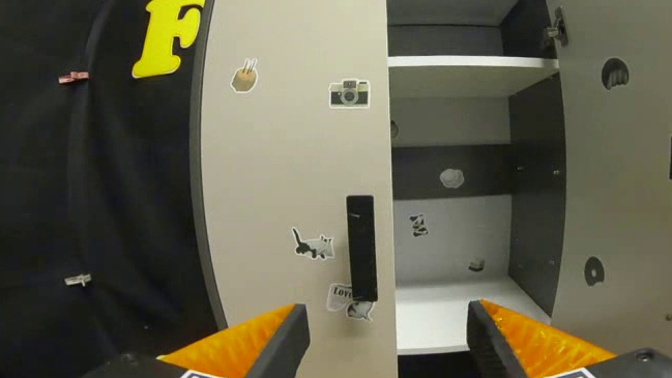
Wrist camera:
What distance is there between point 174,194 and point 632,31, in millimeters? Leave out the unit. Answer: 1028
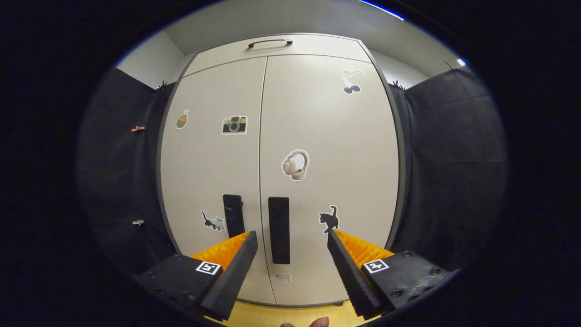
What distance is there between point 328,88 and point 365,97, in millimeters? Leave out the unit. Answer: 83
